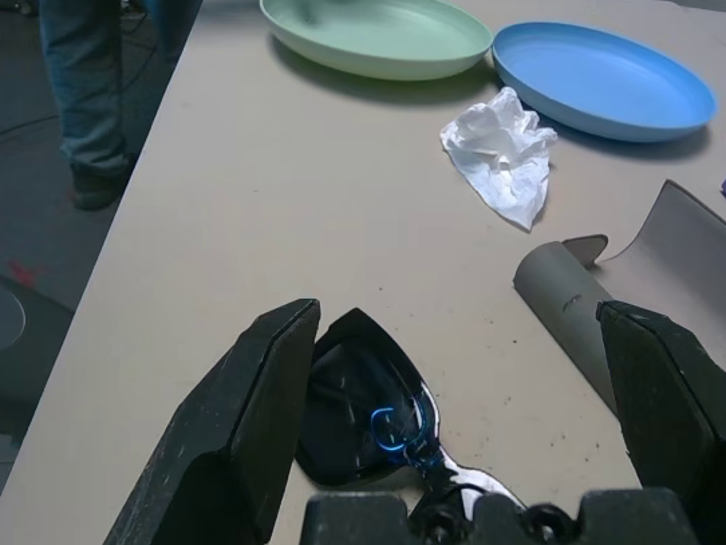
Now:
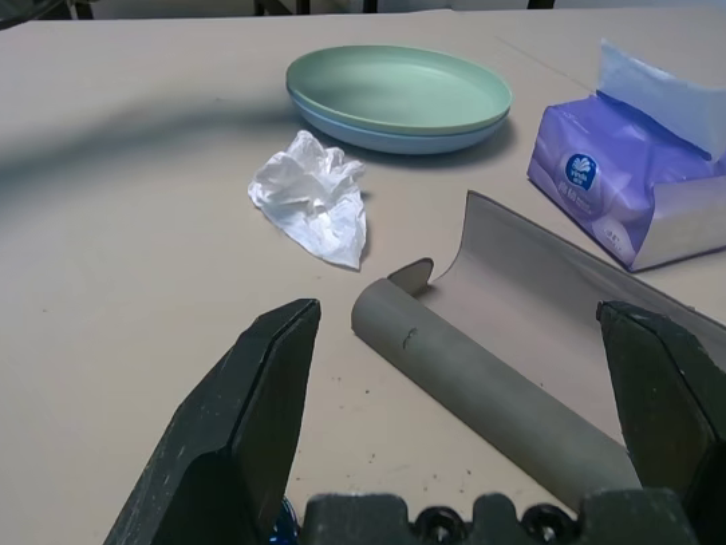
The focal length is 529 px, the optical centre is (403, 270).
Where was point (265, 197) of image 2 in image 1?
[457, 142]
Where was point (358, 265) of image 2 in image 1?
[529, 227]
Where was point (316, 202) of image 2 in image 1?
[502, 159]
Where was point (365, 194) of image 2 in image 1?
[550, 163]
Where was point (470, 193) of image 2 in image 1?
[668, 183]
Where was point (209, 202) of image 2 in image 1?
[402, 136]
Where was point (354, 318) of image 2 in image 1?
[518, 272]
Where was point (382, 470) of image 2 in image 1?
[516, 414]
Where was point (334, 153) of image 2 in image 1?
[531, 116]
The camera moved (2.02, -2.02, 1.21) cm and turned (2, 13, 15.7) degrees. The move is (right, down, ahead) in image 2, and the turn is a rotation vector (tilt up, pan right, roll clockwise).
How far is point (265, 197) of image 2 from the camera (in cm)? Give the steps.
Same point in image 1: (457, 142)
Lens distortion: small
Corrected for the turn = (457, 142) rotated by (-2, -13, -15.7) degrees = (304, 167)
Shift in x = 304 - 265 = 39 px
Pixels from centre = 304 - 403 = -99 px
Depth = (focal length * move right - pixels from centre * move ahead) / shift = (529 * 2.02 - (-99) * 1.21) / 39 = (1068.58 - (-119.79)) / 39 = 1188.37 / 39 = 30.5 cm
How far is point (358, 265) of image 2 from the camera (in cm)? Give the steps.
Same point in image 1: (529, 227)
Lens distortion: small
Corrected for the turn = (529, 227) rotated by (-2, -13, -15.7) degrees = (395, 231)
Shift in x = 395 - 358 = 37 px
Pixels from centre = 395 - 403 = -8 px
Depth = (focal length * move right - pixels from centre * move ahead) / shift = (529 * 2.02 - (-8) * 1.21) / 37 = (1068.58 - (-9.68)) / 37 = 1078.26 / 37 = 29.1 cm
